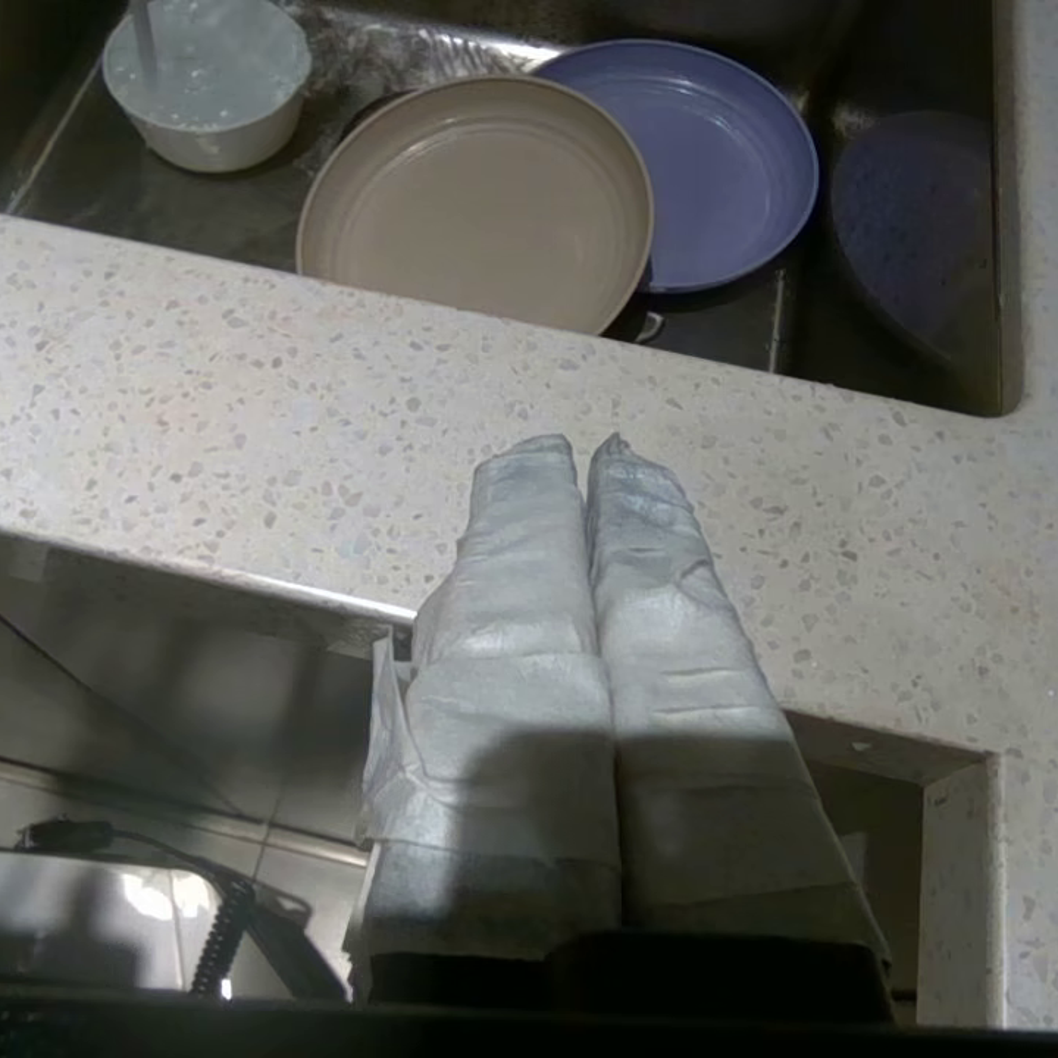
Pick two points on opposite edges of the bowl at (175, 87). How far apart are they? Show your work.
Real size ≈ 11.2 cm
Edge pixels: (106, 87), (304, 87)
Size in pixels = 304 − 106 = 198 px
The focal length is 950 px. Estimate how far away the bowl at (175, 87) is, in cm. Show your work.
Depth = focal length × real size ÷ size in pixels = 950 × 11.2 ÷ 198 = 53.7 cm
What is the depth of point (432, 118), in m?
0.532
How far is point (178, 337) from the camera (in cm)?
26.4
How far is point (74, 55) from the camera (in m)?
0.574
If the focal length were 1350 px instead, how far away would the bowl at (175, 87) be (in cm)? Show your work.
Depth = focal length × real size ÷ size in pixels = 1350 × 11.2 ÷ 198 = 76.4 cm
